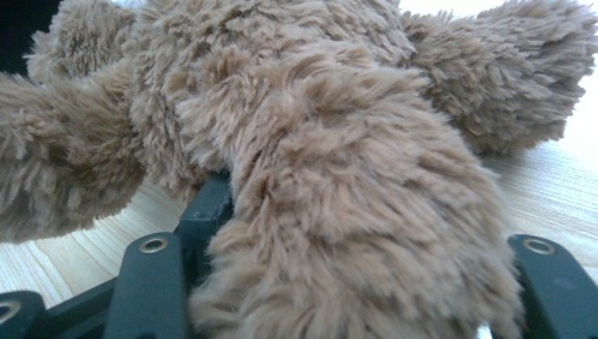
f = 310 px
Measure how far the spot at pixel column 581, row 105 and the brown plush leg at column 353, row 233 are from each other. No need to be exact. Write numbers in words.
Eight inches.

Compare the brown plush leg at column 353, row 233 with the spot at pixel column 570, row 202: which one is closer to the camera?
The brown plush leg at column 353, row 233.

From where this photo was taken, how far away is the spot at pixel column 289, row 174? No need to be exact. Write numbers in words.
Three inches.

